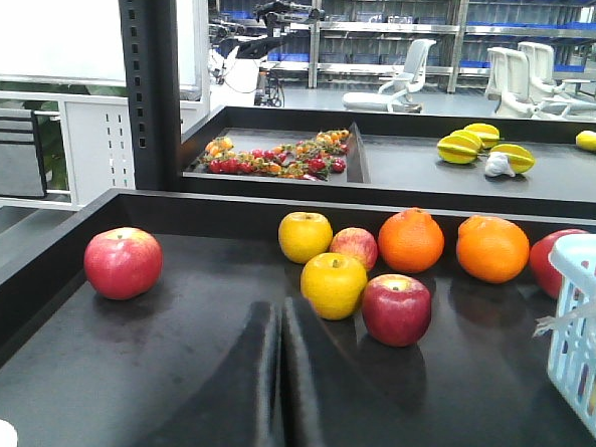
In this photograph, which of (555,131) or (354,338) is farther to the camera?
(555,131)

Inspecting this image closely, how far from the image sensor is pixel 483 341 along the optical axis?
0.610m

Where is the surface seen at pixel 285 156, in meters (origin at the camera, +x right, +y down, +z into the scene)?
(-0.031, -0.174, 1.275)

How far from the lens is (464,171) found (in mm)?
1253

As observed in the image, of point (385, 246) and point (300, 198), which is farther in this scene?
point (300, 198)

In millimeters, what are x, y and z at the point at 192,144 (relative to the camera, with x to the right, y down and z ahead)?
(-258, -194, 1199)

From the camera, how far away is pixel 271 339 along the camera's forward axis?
0.096 metres

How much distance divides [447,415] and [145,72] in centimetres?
64.1

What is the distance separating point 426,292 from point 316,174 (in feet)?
2.034

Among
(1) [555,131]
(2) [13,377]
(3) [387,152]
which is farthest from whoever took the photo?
(1) [555,131]

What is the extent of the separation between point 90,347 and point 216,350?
13.8 centimetres

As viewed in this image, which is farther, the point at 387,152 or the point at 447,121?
the point at 447,121

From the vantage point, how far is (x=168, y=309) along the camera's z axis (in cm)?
63.1

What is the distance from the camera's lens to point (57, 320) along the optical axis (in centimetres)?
59.2

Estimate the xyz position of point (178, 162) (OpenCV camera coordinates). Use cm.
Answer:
(-21.5, -11.0, 88.5)

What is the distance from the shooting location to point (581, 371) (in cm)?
47.2

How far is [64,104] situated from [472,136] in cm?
141.8

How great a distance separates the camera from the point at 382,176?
1190 millimetres

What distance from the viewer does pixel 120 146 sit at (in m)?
1.881

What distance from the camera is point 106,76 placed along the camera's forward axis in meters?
1.627

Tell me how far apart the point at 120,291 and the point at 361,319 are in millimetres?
304

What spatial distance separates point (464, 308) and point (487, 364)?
4.47 inches

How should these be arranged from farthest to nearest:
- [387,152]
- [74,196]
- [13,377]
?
[74,196], [387,152], [13,377]
